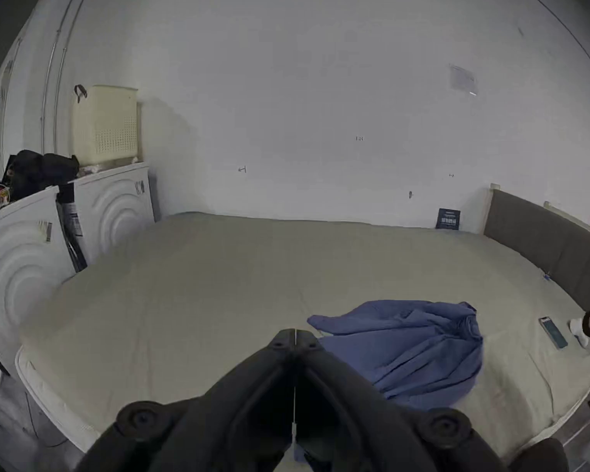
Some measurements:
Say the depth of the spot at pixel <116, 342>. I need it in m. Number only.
0.346
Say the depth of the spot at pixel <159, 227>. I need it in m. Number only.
0.998
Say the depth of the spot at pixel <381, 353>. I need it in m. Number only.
0.361
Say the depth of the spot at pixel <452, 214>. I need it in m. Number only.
1.168
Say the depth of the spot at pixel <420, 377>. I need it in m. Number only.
0.301
